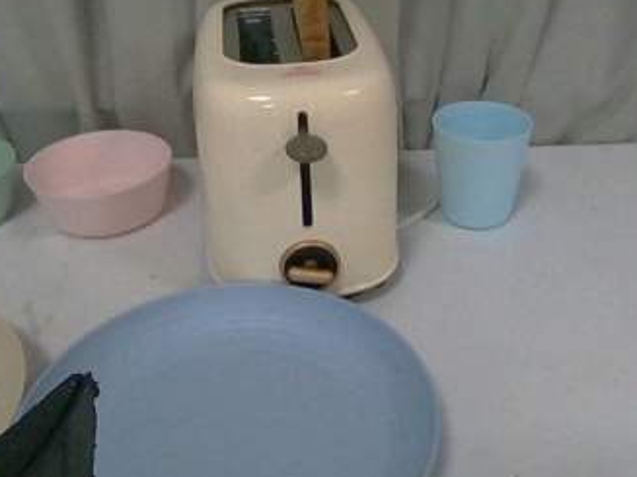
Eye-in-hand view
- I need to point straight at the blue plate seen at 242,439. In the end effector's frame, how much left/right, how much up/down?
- left 51 millimetres, then down 260 millimetres
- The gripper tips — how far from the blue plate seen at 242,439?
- 353 millimetres
